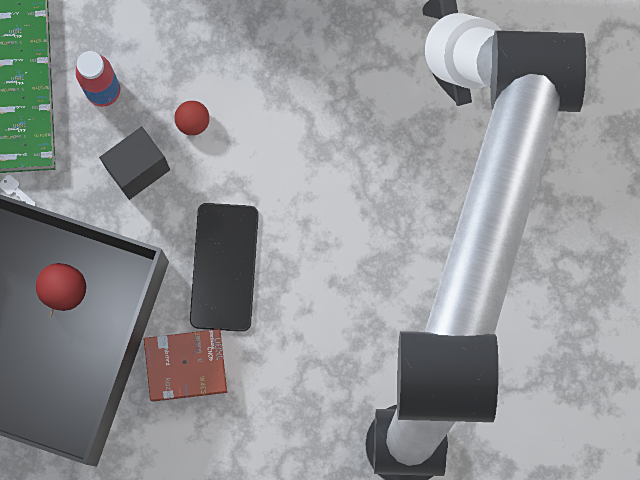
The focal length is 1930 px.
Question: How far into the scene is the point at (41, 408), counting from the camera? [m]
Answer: 2.30

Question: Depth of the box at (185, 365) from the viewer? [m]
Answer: 2.28

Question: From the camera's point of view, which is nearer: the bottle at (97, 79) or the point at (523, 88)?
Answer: point at (523, 88)

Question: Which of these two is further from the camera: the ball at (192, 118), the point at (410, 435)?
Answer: ball at (192, 118)

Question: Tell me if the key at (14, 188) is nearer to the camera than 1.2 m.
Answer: no

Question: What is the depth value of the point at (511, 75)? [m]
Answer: 1.74

